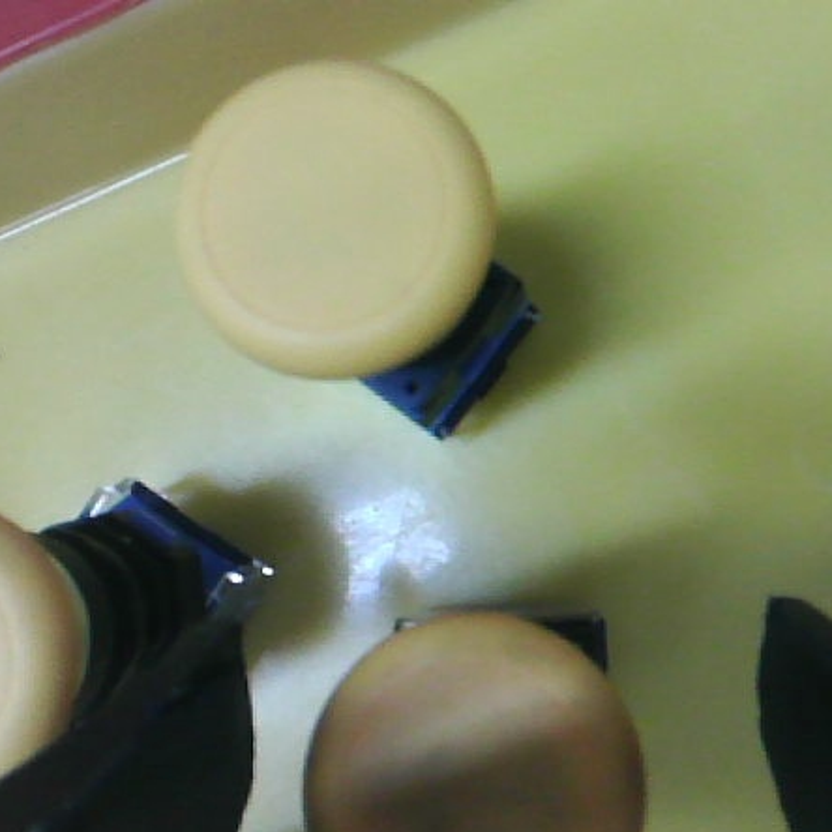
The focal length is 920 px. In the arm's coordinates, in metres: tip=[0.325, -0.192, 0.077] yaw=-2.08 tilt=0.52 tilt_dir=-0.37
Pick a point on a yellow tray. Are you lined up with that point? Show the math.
Yellow tray: at (804, 225)
Where the gripper would land: (520, 681)
Offset right in the picture ~ 0.055 m
Offset up in the picture ~ 0.081 m
Picture right, in the arm's axes = (cos(yaw), sin(yaw)) = (cos(-2.08), sin(-2.08)) = (-0.487, -0.873)
Picture up, in the arm's axes = (-sin(yaw), cos(yaw)) = (0.873, -0.487)
Move = offset right * picture right + offset up * picture up = 0.055 * (-0.487, -0.873) + 0.081 * (0.873, -0.487) = (0.044, -0.087) m
New position = tip + move = (0.325, -0.192) + (0.044, -0.087) = (0.369, -0.279) m
Length of the move = sqrt(0.044**2 + (-0.087)**2) = 0.097 m
Lined up (within 0.02 m)? 0.097 >= 0.02, so no
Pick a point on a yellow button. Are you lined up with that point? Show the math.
Yellow button: at (338, 216)
Where the gripper would land: (520, 681)
Offset right in the picture ~ -0.020 m
Offset up in the picture ~ 0.056 m
Picture right, in the arm's axes = (cos(yaw), sin(yaw)) = (cos(-2.08), sin(-2.08)) = (-0.487, -0.873)
Picture up, in the arm's axes = (-sin(yaw), cos(yaw)) = (0.873, -0.487)
Move = offset right * picture right + offset up * picture up = -0.020 * (-0.487, -0.873) + 0.056 * (0.873, -0.487) = (0.059, -0.010) m
New position = tip + move = (0.325, -0.192) + (0.059, -0.010) = (0.384, -0.202) m
Length of the move = sqrt(0.059**2 + (-0.010)**2) = 0.060 m
Lined up (within 0.02 m)? 0.060 >= 0.02, so no
